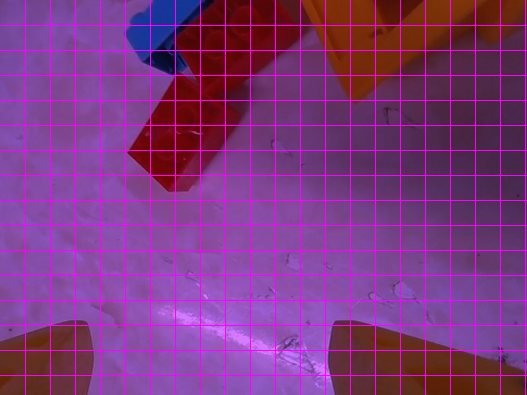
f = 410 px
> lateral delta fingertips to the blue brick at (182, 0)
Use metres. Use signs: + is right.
-0.011
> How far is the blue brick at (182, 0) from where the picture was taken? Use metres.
0.181
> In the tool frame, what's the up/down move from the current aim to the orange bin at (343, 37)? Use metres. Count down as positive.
-0.057
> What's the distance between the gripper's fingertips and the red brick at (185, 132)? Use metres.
0.116
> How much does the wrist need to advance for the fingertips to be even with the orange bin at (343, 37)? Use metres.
0.084
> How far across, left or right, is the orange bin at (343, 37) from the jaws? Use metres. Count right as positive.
0.048
